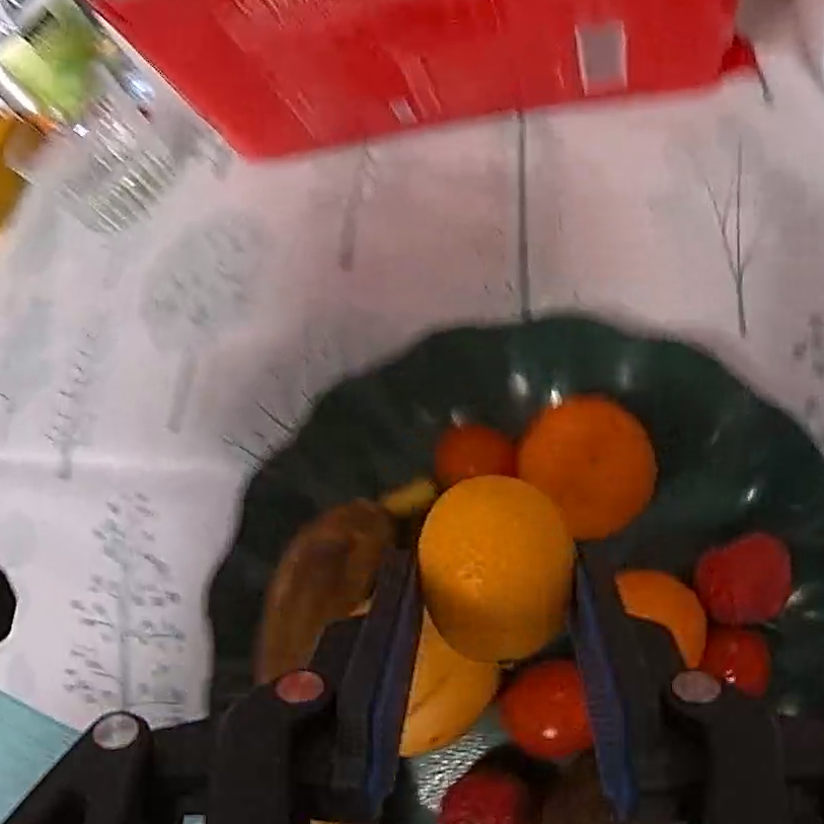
A gripper starting at the camera moves straight at a fixed speed. Which of the small yellow fruit at (495, 544) or the orange at (585, 448) takes more time to reach?
=> The orange.
If the two objects were slid sideways until they lined up along the camera's line of sight, which would be blocked from view, the small yellow fruit at (495, 544) or the orange at (585, 448)?
=> The orange.
